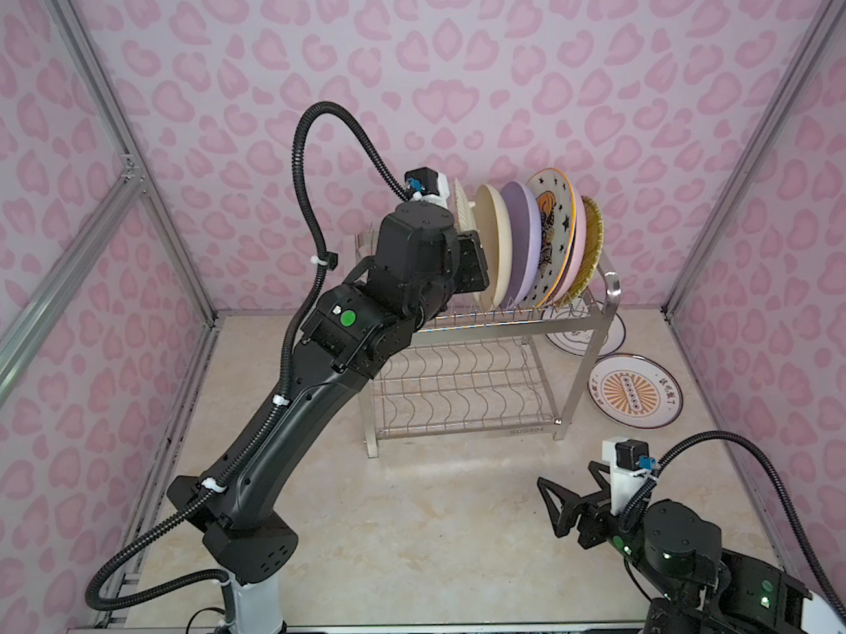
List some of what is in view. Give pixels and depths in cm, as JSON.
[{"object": "white star cartoon plate", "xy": [553, 186], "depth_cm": 72.9}, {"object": "pink bear plate", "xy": [580, 249], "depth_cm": 67.7}, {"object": "yellow woven plate", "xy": [598, 223], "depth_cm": 70.1}]
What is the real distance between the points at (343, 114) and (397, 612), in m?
0.738
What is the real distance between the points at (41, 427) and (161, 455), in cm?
31.0
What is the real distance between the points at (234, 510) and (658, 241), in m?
1.070
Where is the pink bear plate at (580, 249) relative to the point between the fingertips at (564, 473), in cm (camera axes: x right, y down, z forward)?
1.3, -31.9, -2.7
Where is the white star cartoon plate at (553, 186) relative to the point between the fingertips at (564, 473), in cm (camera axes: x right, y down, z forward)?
-0.9, -42.5, 2.5
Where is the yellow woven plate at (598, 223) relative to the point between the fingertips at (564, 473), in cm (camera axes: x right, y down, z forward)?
4.8, -36.1, -0.3
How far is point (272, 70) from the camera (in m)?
0.843
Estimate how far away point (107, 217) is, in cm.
83.3
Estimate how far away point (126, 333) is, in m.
0.943
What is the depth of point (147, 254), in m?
1.012
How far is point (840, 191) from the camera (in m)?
0.785
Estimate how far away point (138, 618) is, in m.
0.788
